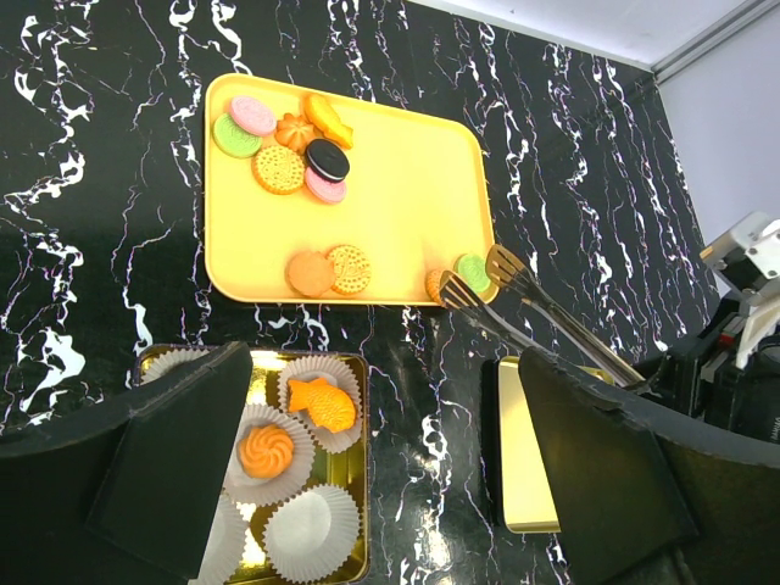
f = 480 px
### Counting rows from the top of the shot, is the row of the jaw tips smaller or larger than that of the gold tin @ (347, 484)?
Smaller

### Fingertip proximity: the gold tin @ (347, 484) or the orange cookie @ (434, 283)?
The gold tin

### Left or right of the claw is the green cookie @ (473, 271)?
Right

